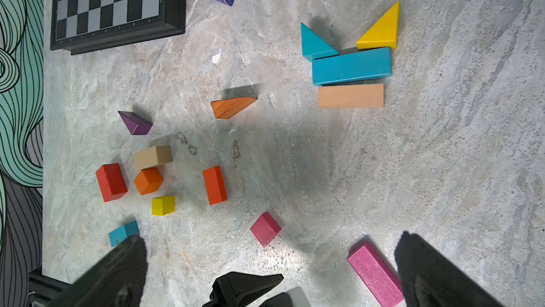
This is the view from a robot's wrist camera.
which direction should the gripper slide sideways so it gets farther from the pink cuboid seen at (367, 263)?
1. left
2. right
1
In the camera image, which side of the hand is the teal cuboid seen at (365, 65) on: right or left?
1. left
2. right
2
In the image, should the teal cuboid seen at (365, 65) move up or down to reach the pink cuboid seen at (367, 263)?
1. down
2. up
1
